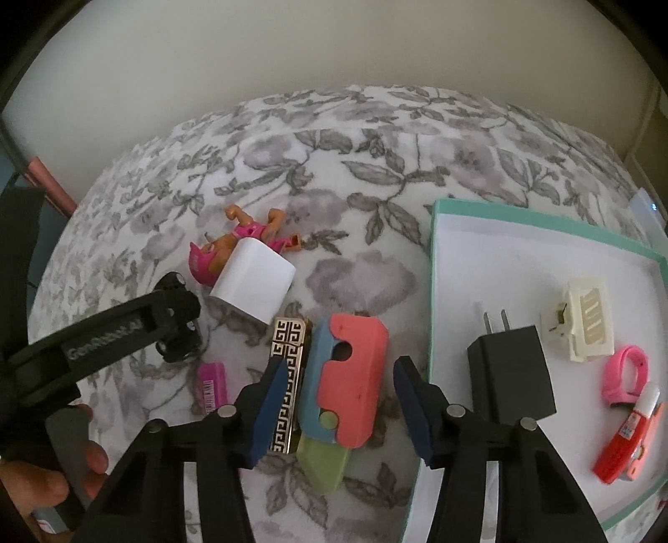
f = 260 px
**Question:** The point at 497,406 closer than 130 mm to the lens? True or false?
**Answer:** true

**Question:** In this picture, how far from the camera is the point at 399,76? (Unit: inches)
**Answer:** I'd estimate 11.1 in.

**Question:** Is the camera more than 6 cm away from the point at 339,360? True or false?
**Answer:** true

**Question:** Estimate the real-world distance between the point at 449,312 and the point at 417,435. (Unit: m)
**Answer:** Somewhere around 0.084 m.

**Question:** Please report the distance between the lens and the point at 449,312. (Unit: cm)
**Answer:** Close to 14.2 cm.

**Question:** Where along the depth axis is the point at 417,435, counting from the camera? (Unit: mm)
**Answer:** Somewhere near 78 mm.

